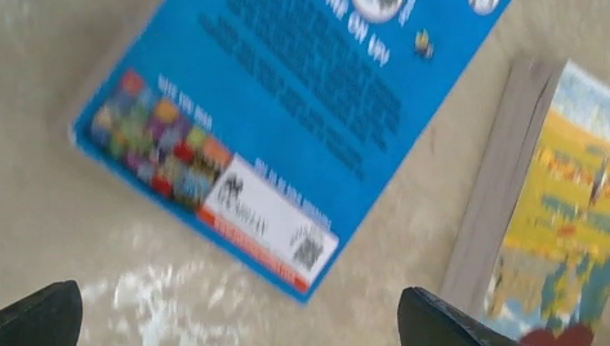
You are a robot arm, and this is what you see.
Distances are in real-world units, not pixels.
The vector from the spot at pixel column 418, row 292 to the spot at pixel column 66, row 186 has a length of 143 mm.
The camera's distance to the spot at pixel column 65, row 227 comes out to 212 mm.
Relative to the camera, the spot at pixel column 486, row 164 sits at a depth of 321 mm.
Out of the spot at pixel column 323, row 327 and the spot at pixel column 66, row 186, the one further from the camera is the spot at pixel column 323, row 327.
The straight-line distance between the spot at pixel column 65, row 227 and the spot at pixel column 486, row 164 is 226 mm.
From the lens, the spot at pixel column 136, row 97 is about 192 mm away.
